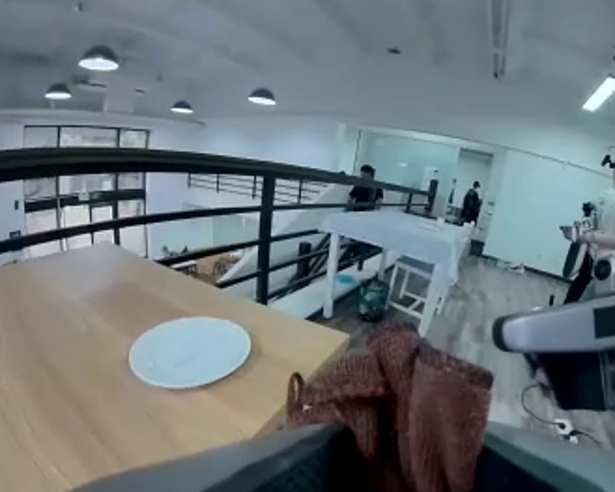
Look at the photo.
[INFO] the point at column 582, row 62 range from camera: 7.8 feet
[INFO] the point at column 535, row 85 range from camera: 11.8 feet
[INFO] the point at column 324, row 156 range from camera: 19.5 feet
